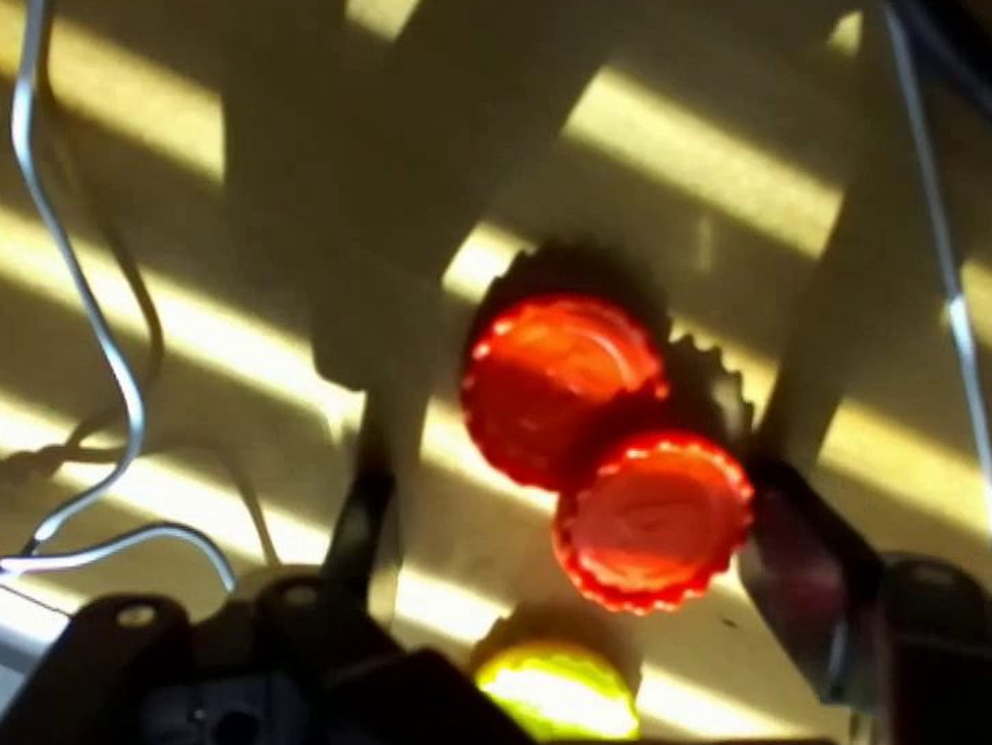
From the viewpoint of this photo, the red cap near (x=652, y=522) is 15.4 cm away.
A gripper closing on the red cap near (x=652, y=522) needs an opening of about 3.1 cm.
